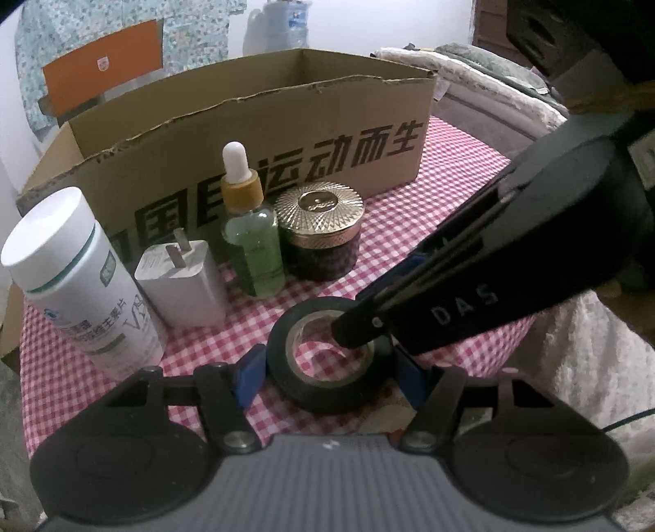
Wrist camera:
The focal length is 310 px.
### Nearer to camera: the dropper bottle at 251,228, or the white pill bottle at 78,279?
The white pill bottle

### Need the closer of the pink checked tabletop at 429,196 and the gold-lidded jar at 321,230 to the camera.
The gold-lidded jar

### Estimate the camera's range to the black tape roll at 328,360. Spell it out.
Seventeen centimetres

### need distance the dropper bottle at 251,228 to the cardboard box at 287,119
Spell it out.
Seven centimetres

